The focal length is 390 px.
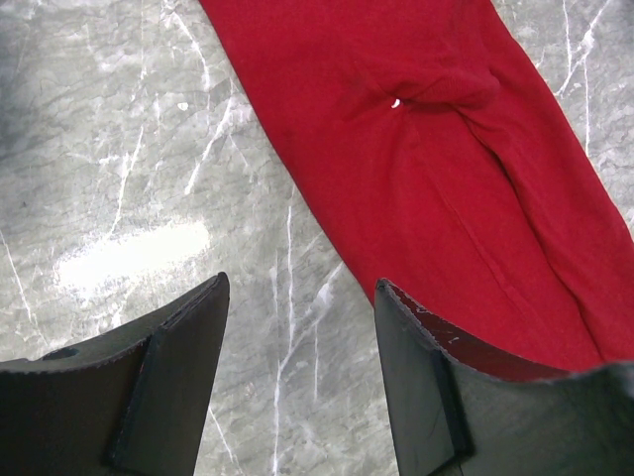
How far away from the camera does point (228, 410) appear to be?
0.282 meters

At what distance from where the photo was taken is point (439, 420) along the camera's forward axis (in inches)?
2.85

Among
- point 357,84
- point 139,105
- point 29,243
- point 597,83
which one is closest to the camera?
point 29,243

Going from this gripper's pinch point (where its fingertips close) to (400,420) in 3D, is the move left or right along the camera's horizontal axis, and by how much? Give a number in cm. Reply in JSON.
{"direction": "right", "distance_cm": 2.9}

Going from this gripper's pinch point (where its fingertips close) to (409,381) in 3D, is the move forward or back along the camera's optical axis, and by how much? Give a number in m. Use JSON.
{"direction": "back", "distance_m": 0.054}

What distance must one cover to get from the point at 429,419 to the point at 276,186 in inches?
9.61

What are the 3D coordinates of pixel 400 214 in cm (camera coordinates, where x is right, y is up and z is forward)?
(7.0, 2.1, 31.8)

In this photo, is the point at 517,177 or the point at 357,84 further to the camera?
the point at 517,177

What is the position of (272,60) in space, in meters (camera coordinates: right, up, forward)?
(-0.033, 0.140, 0.300)

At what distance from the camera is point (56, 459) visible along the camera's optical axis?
58 mm

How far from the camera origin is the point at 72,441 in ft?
0.198

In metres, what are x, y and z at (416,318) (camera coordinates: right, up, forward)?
(0.026, -0.020, 0.102)

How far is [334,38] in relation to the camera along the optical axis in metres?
0.313

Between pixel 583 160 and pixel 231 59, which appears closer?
pixel 231 59

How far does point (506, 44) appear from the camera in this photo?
35.5cm

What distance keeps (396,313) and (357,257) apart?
19.9 cm

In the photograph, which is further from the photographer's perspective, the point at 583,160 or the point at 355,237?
the point at 583,160

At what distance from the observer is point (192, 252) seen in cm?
28.5

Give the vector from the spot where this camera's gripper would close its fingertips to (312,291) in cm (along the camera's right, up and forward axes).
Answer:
(0.4, -2.2, 15.5)

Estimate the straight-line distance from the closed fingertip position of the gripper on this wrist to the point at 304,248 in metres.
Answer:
0.156

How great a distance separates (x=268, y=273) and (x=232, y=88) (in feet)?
0.480

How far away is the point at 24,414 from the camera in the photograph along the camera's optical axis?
5.1 centimetres

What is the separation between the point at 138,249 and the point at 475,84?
0.294 metres

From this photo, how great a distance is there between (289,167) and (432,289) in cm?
15.4

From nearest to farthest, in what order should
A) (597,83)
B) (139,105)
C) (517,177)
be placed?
1. (139,105)
2. (517,177)
3. (597,83)

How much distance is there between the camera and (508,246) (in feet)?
1.129

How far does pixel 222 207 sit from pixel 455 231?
0.195 metres
